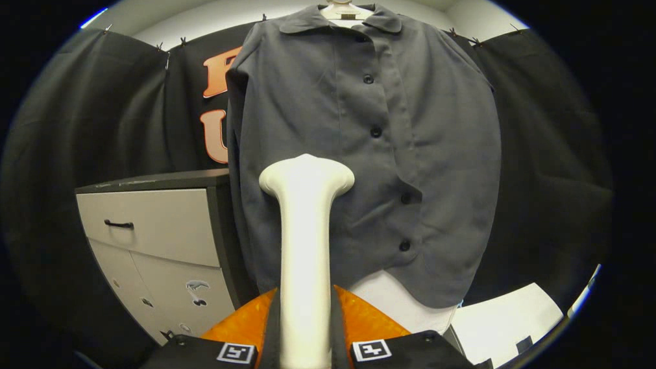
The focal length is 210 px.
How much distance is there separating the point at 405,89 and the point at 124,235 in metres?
0.624

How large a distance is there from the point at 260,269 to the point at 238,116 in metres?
0.267

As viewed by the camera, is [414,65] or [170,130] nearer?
[414,65]

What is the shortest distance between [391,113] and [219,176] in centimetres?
26.4

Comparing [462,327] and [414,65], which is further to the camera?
[462,327]

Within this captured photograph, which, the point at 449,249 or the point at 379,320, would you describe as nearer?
the point at 379,320

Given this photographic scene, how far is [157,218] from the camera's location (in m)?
0.279

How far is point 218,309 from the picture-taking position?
1.060 ft

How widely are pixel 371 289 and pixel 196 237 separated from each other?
0.979 ft

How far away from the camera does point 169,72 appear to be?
0.812 meters

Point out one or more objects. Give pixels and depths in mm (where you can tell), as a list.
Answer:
- cabinet (157, 235): 285 mm
- dark grey shirt (365, 157): 280 mm
- pale hanger (344, 8)
- cream-white garment steamer (305, 255)

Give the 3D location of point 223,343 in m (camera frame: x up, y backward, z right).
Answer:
(-0.070, -0.052, -0.039)

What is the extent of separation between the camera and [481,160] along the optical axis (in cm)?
26.1

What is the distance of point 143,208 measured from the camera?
0.275 metres

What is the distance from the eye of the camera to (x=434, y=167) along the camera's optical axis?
28.1 cm

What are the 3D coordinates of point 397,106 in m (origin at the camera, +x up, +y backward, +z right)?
(0.131, -0.278, 0.102)

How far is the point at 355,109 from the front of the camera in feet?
0.918

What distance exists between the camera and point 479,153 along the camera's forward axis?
0.262 meters
